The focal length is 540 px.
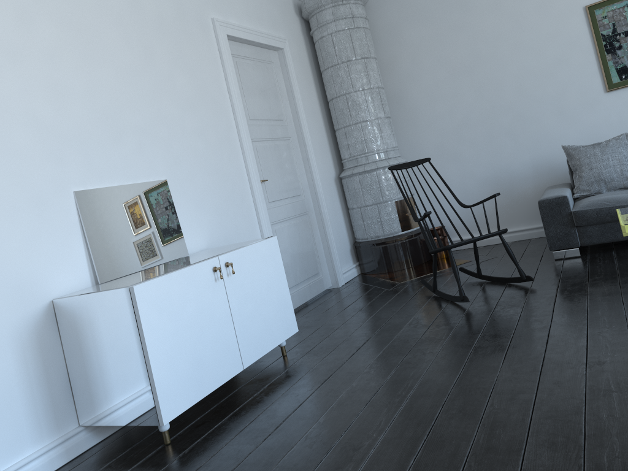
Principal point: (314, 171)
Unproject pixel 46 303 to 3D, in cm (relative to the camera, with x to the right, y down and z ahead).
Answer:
(-128, 63, 257)

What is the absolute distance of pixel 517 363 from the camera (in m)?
2.40

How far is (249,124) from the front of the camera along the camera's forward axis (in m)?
4.54

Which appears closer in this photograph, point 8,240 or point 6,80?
point 8,240

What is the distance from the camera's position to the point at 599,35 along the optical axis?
4.92m

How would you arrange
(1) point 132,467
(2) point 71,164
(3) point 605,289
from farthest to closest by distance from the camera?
(3) point 605,289 > (2) point 71,164 > (1) point 132,467

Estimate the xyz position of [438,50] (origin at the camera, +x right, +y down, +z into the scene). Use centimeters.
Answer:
(129, -125, 560)

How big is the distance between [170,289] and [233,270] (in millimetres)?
498

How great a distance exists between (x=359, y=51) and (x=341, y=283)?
2.30 meters

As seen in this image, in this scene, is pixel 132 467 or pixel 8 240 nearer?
pixel 132 467

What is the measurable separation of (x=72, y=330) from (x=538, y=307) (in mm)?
2506

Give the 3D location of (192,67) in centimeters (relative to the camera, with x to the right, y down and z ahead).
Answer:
(-89, -76, 395)

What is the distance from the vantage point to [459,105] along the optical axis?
5545 millimetres

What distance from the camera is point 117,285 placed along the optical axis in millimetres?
5436

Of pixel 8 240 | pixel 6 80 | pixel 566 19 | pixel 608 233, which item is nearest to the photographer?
pixel 8 240

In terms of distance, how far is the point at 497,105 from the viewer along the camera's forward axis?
5.38 m

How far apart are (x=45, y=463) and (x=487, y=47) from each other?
4.88 metres

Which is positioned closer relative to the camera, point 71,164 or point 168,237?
point 71,164

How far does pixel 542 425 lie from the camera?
1844mm

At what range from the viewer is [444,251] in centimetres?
536

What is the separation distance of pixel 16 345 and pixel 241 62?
290 cm

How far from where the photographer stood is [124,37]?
3413 mm

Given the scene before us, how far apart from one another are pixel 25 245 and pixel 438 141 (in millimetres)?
4162
